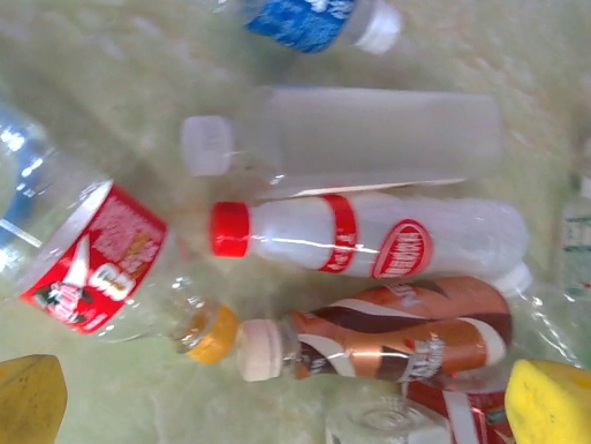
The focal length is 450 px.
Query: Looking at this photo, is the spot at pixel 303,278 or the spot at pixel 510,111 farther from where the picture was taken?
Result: The spot at pixel 510,111
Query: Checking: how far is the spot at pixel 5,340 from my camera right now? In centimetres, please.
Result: 20.7 centimeters
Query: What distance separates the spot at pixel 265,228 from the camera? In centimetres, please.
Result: 24.2 centimeters
